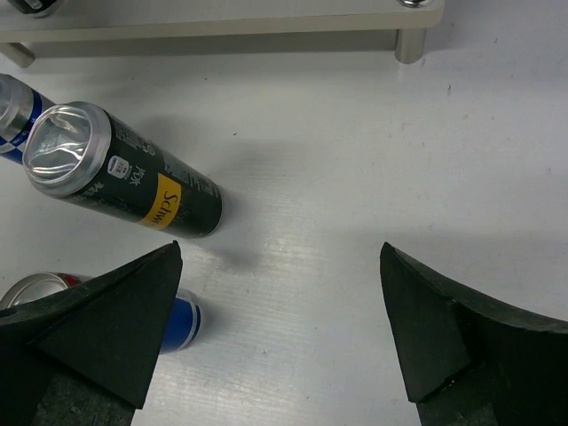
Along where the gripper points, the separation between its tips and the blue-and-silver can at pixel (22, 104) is 11.6 cm.
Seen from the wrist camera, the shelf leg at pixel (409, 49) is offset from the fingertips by 10.5 cm to the right.
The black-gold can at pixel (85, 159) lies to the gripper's left.
